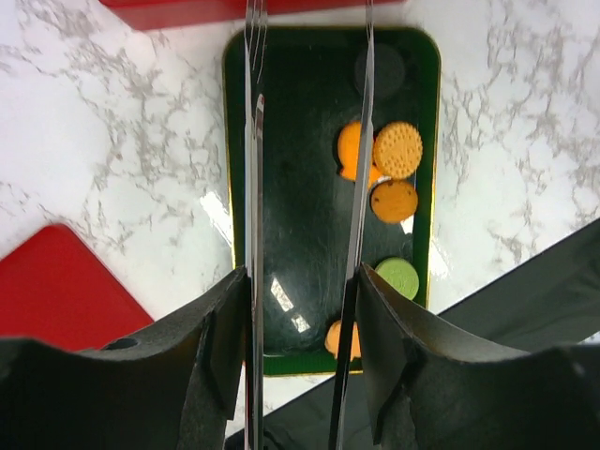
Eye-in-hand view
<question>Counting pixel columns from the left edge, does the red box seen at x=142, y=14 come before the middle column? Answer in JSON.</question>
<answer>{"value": "yes"}</answer>
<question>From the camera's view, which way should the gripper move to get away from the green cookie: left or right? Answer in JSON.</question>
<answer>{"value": "left"}</answer>
